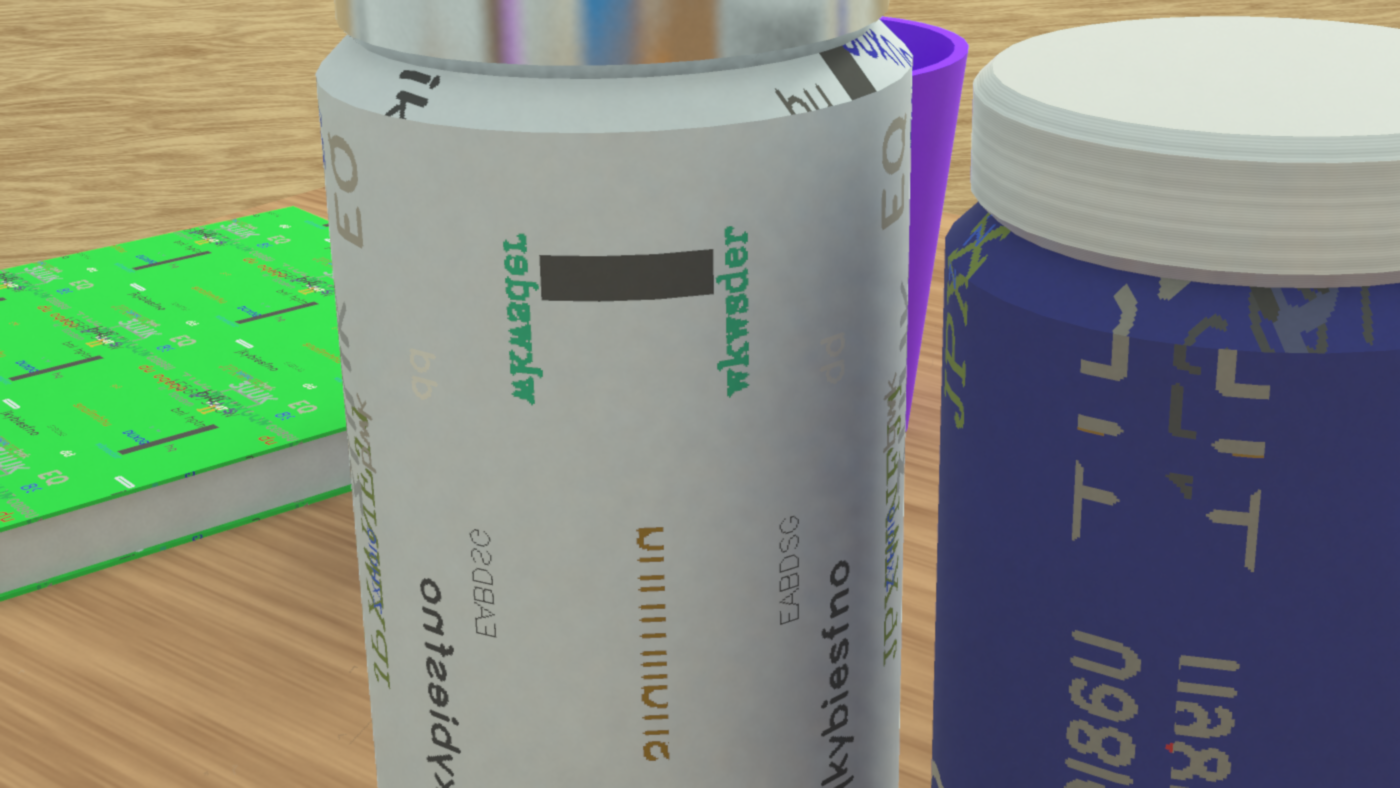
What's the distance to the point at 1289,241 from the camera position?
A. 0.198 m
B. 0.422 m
A. 0.198 m
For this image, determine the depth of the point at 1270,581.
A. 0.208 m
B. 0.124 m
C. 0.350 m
A. 0.208 m
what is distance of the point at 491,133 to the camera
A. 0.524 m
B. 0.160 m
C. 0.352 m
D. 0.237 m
D. 0.237 m
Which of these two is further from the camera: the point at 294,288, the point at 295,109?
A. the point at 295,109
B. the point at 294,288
A. the point at 295,109
